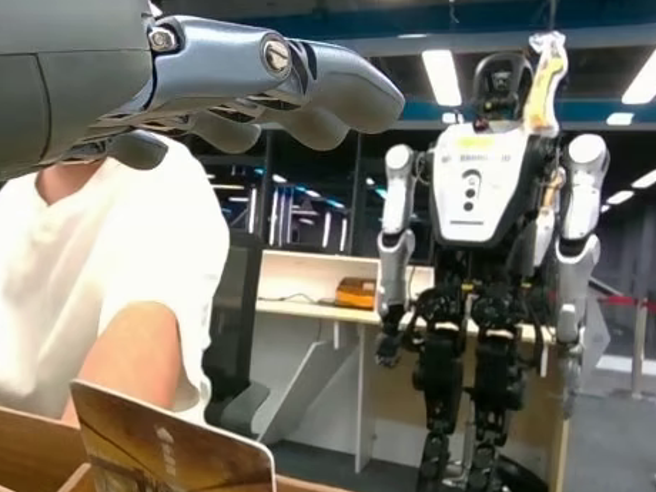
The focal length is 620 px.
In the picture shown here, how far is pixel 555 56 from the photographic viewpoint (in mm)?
1965

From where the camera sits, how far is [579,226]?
6.202 feet

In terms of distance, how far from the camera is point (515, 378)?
6.578 feet

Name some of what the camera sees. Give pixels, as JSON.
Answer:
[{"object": "patterned key card", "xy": [184, 485]}]

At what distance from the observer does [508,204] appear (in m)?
1.951
